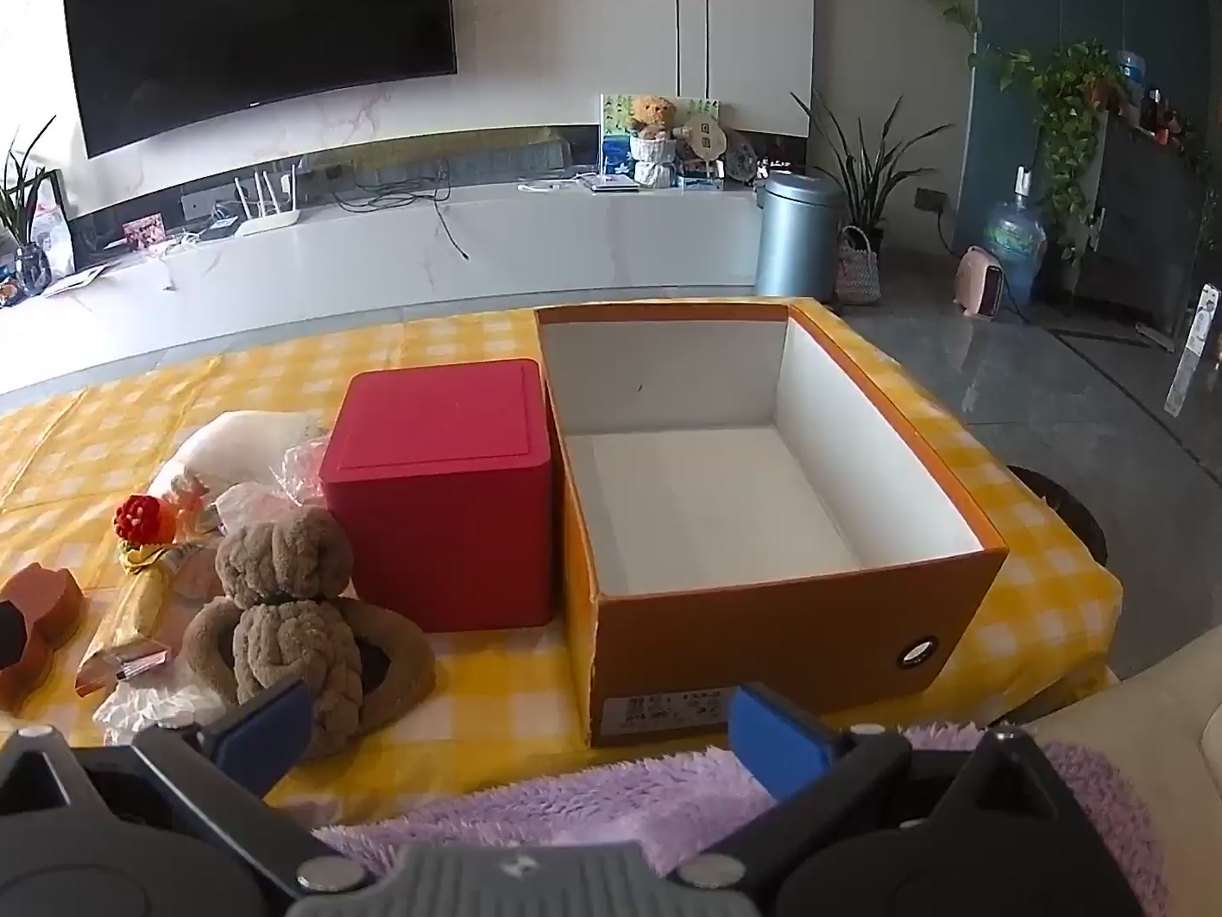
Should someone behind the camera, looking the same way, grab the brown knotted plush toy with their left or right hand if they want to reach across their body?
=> Right
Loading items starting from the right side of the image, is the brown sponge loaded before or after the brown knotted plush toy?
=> After
